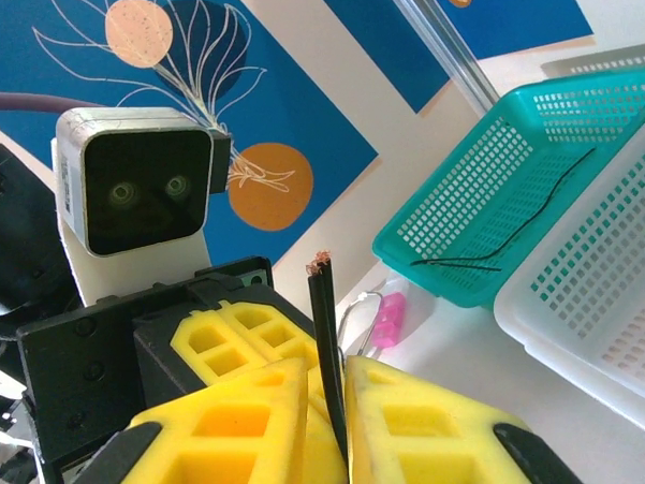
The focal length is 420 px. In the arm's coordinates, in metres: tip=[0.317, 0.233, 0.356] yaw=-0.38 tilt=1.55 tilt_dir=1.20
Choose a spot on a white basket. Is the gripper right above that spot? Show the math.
White basket: at (584, 302)
Spot straight below the gripper: (326, 377)
Offset right in the image ≈ 0.069 m
Offset up in the image ≈ 0.254 m
Image right, in the arm's axes = (cos(yaw), sin(yaw)) = (cos(-0.38), sin(-0.38)) = (0.929, -0.371)
Image up, in the arm's axes = (-sin(yaw), cos(yaw)) = (0.371, 0.929)
Move = offset right × image right + offset up × image up = 0.069 × (0.929, -0.371) + 0.254 × (0.371, 0.929) = (0.158, 0.210) m
New position = tip + move = (0.317, 0.233) + (0.158, 0.210) = (0.475, 0.443) m
Length of the move = √(0.158² + 0.210²) = 0.263 m
Lined up (within 0.02 m)? 0.263 ≥ 0.02, so no
